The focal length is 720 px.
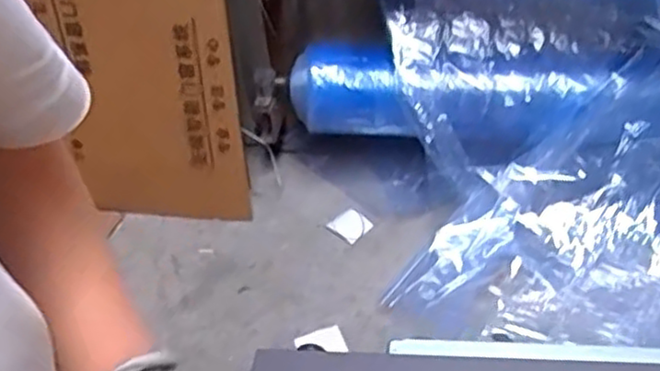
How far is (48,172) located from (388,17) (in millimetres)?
1458

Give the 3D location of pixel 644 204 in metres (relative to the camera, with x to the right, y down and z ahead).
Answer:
(0.766, 0.047, 1.672)

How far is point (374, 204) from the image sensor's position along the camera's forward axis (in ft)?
6.228

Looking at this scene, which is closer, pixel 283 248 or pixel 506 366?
pixel 506 366

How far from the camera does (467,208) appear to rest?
178.1cm

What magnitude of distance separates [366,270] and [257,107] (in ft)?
1.700

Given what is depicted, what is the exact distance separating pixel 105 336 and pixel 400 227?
149.5cm

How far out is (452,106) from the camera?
1.787 m

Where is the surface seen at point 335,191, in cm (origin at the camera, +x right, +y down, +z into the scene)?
(2.0, 1.9, 193.6)

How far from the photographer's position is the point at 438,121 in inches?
67.60

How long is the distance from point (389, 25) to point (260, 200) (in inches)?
22.27

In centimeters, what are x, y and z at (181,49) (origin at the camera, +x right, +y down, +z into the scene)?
(-32.4, -30.2, 167.2)

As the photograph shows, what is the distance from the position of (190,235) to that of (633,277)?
1.083 m

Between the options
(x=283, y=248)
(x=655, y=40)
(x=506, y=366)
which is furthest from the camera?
(x=283, y=248)

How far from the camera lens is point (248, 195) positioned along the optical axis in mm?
1855

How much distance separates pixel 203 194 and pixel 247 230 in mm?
140

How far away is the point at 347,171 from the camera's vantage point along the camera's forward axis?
2001 millimetres

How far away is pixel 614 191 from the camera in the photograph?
1746 mm

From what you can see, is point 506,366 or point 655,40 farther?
point 655,40

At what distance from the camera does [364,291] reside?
1676 millimetres

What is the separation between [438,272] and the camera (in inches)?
64.74

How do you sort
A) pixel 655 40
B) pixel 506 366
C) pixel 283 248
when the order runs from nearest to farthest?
1. pixel 506 366
2. pixel 655 40
3. pixel 283 248
